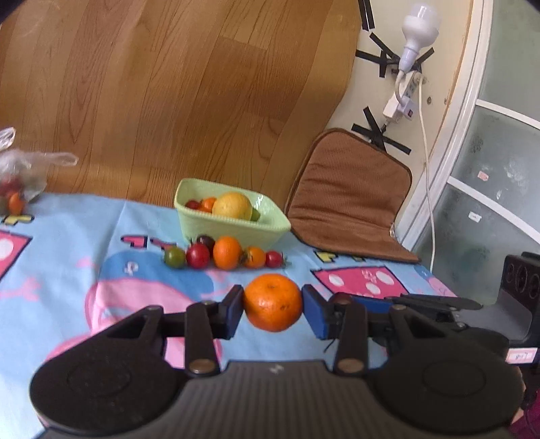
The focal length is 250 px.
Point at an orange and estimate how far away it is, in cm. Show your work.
Position in the image: (273, 302)
Edge pixels: (273, 273), (273, 332)
Size in pixels = 332 - 273 = 59 px
Actual size ~ 3.4 cm
Distance = focal length * actual size / size in pixels = 250 * 3.4 / 59 = 14.4 cm
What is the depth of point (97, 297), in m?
0.184
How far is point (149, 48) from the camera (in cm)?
29.2
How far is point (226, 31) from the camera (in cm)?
31.6
